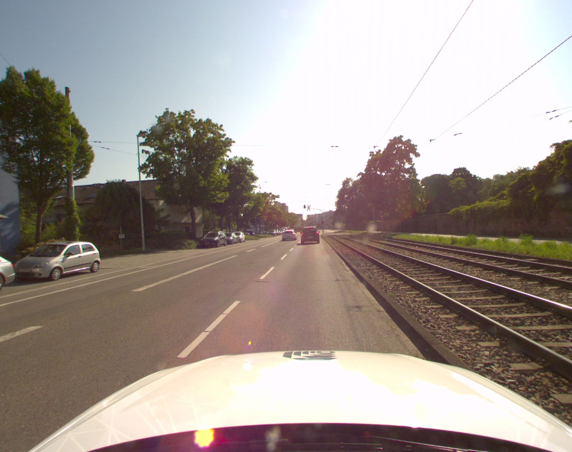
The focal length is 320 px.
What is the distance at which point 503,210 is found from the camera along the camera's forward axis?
2226 centimetres

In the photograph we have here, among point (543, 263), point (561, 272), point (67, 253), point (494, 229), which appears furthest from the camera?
point (494, 229)

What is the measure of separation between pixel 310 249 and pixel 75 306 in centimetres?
1585

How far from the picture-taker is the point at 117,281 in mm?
10727

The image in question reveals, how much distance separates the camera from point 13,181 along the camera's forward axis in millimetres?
18748

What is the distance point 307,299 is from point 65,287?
8.47m

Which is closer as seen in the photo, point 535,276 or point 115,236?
point 535,276

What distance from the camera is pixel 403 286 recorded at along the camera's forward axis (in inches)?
295

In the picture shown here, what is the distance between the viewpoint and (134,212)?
30237mm

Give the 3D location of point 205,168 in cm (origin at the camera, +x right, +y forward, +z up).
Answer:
(-919, 3764, 661)

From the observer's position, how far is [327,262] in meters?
13.1

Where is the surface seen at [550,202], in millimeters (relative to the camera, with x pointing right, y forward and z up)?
(15707, 17977, 1382)

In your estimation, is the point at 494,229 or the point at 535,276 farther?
the point at 494,229

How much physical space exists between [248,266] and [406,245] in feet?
41.8

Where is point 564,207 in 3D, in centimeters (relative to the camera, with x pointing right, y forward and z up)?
(1573, 1708, 100)

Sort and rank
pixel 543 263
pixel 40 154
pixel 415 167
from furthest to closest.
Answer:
pixel 415 167 → pixel 40 154 → pixel 543 263

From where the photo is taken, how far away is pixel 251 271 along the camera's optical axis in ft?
37.4

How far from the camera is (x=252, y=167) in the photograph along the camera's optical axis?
4689cm

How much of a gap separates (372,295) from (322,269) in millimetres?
4364

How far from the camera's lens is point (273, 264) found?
43.4 ft

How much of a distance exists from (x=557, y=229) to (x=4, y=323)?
24148 millimetres

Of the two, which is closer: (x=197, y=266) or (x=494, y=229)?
(x=197, y=266)

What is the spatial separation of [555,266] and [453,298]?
5.92 metres
